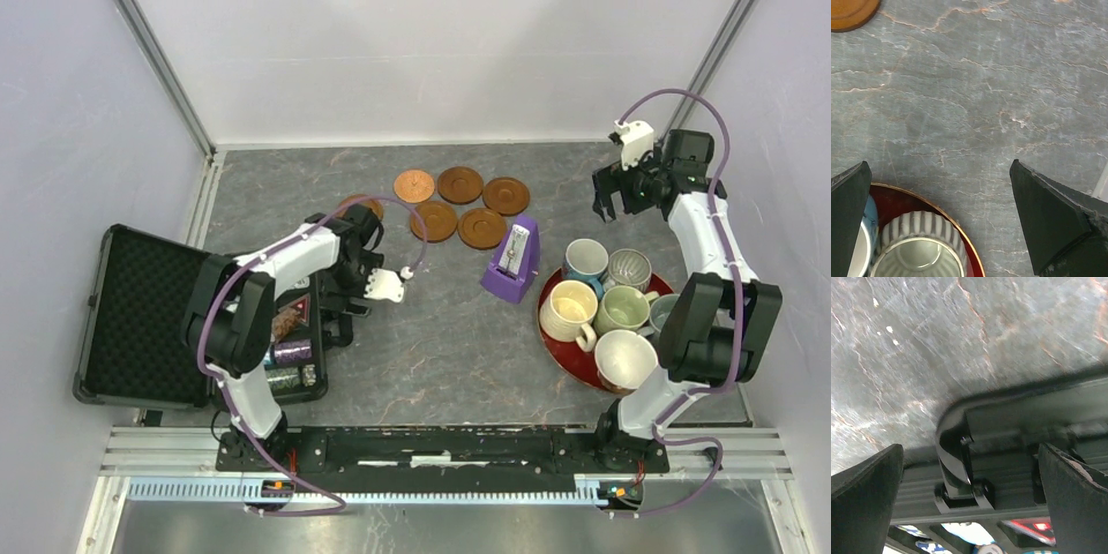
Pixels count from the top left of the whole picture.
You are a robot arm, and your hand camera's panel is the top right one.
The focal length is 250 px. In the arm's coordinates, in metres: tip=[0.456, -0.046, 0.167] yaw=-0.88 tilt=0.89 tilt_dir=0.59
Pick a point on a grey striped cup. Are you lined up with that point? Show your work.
Grey striped cup: at (919, 254)
Going straight down, the gripper lands at: (926, 153)
Offset right in the image ≈ -0.009 m
Offset up in the image ≈ -0.119 m
Image right, in the arm's axes = (cos(yaw), sin(yaw)) = (cos(-0.88), sin(-0.88)) = (0.637, -0.771)
Image up, in the arm's axes = (-sin(yaw), cos(yaw)) = (0.771, 0.637)
Move = offset right * image right + offset up * image up = -0.009 * (0.637, -0.771) + (-0.119) * (0.771, 0.637) = (-0.097, -0.069) m
Goal = tip + move = (0.456, -0.046) + (-0.097, -0.069) = (0.359, -0.115) m
Length of the move = sqrt((-0.097)^2 + (-0.069)^2) = 0.119 m
Lined up (within 0.02 m)? 0.119 >= 0.02, so no
